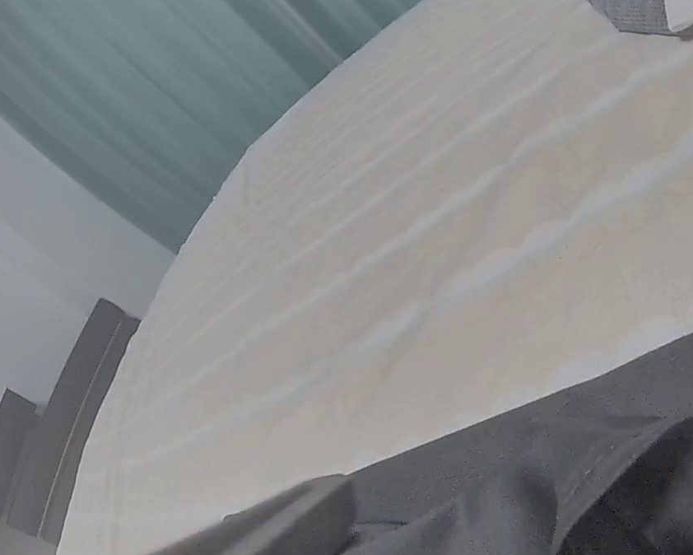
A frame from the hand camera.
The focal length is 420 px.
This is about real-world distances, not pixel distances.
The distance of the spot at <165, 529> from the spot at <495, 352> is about 363 mm.
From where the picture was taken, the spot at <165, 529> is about 370 mm away.
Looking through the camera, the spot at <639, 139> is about 164 mm away.
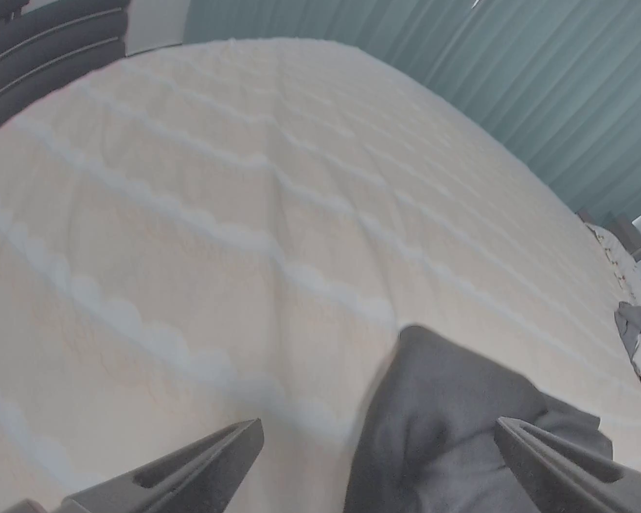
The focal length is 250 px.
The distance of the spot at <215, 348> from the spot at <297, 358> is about 42 mm.
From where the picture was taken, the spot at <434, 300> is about 184 mm away.
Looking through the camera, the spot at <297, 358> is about 126 mm away.
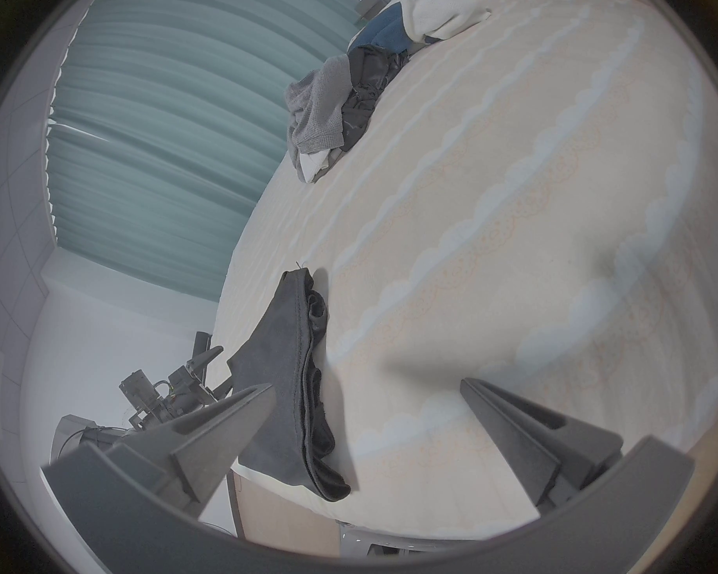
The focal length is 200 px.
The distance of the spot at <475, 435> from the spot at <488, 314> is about 58 mm.
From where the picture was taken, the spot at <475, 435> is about 72 mm away.
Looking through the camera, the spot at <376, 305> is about 146 mm away.
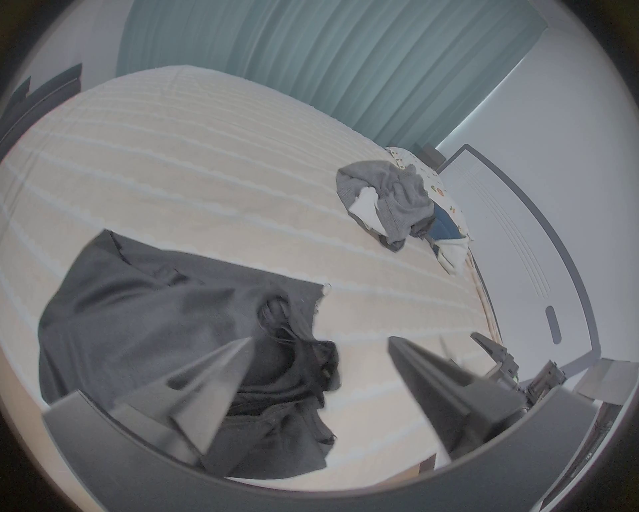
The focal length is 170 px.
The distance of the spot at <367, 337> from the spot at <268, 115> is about 691 mm.
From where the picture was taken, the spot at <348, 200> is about 364 mm away.
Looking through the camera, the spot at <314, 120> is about 670 mm away.
